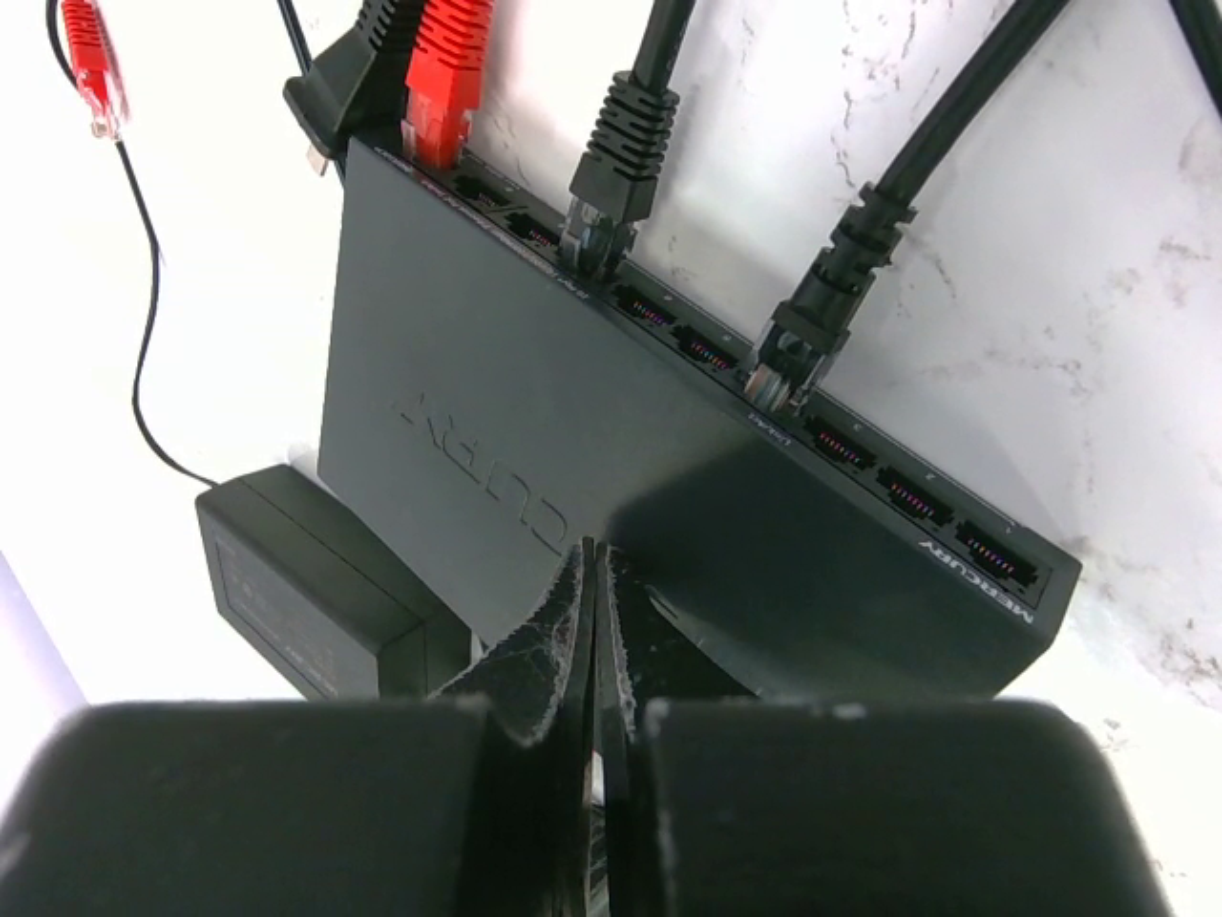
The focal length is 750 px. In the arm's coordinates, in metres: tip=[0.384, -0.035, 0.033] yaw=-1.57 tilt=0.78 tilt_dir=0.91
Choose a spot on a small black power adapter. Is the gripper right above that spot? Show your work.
Small black power adapter: at (308, 583)
Where the gripper would land: (676, 511)
Error right in the picture ~ -0.113 m
Error up in the picture ~ -0.048 m
Picture right, in the arm's axes = (cos(yaw), sin(yaw)) = (cos(-1.57), sin(-1.57)) = (0.001, -1.000)
Picture up, in the arm's axes = (-sin(yaw), cos(yaw)) = (1.000, 0.001)
Move = error right * picture right + error up * picture up = -0.113 * (0.001, -1.000) + (-0.048) * (1.000, 0.001) = (-0.048, 0.113) m
Target = tip + move = (0.384, -0.035) + (-0.048, 0.113) = (0.336, 0.078) m
Distance to move = sqrt((-0.048)**2 + 0.113**2) = 0.123 m
Lined up (within 0.02 m)? 0.123 >= 0.02, so no
